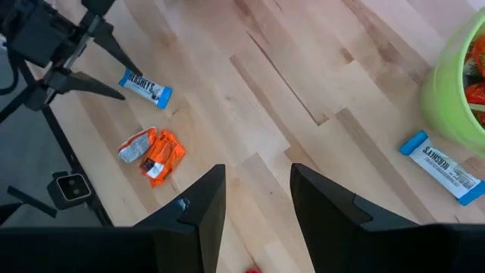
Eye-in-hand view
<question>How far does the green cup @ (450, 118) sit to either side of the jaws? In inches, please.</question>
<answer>Looks like 6.7 in right.</answer>
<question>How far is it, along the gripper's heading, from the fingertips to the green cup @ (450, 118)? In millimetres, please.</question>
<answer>About 108 mm, forward only.</answer>
